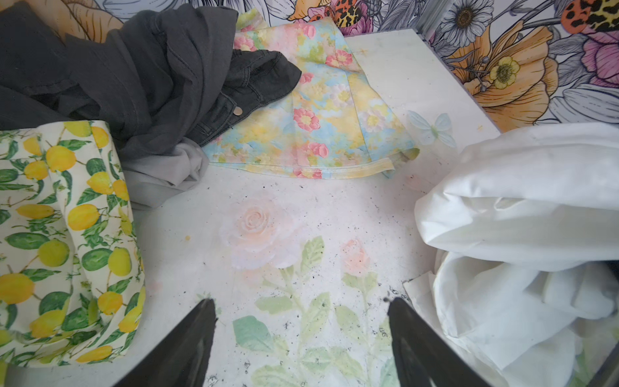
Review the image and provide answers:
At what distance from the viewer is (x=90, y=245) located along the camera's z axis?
0.20 m

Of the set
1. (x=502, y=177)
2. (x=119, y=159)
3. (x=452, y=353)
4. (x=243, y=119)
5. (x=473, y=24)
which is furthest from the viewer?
(x=473, y=24)

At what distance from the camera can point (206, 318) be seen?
0.09 m

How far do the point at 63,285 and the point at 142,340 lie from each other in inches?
3.71

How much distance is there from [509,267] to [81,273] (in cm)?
42.6

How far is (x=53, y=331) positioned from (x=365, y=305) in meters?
0.32

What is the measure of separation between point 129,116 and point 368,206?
34.9 centimetres

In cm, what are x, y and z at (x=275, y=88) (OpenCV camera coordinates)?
(-6.3, -17.9, 39.6)

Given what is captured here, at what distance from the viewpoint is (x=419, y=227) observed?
10.14 inches

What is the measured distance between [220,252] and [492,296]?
31.8 cm

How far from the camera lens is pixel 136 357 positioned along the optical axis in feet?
0.77

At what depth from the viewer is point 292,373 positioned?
0.848 feet

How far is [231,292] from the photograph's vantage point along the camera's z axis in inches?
10.85

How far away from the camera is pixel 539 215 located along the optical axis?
206 mm

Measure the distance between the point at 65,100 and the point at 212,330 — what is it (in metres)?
0.34

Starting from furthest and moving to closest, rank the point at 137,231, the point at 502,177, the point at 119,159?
the point at 137,231 → the point at 119,159 → the point at 502,177

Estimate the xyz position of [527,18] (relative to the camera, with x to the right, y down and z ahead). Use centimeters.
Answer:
(46.3, -34.7, 47.2)

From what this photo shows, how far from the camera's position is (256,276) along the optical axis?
0.29 meters

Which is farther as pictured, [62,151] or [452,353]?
[62,151]

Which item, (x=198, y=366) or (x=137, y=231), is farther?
(x=137, y=231)

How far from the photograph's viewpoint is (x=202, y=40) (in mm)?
282

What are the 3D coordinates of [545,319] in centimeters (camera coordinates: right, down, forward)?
(25.7, 12.8, 25.4)

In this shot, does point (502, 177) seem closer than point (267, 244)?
Yes
